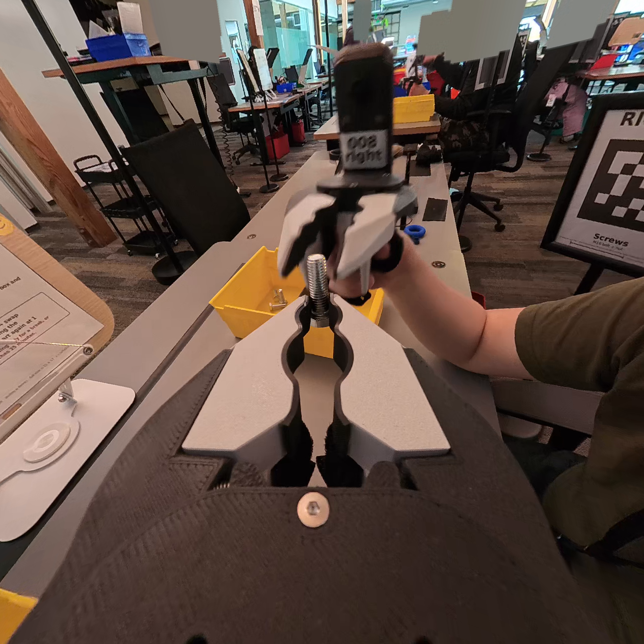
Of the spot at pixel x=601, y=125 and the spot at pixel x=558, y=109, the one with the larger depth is the spot at pixel x=558, y=109.
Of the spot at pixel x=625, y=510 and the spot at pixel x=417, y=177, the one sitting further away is the spot at pixel x=417, y=177.
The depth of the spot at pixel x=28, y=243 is 0.36m.
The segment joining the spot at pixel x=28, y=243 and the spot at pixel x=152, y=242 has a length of 2.39m.
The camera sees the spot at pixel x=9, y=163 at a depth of 3.21m.
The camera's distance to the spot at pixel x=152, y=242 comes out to 2.39m.
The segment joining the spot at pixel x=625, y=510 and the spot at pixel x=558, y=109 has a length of 4.62m.
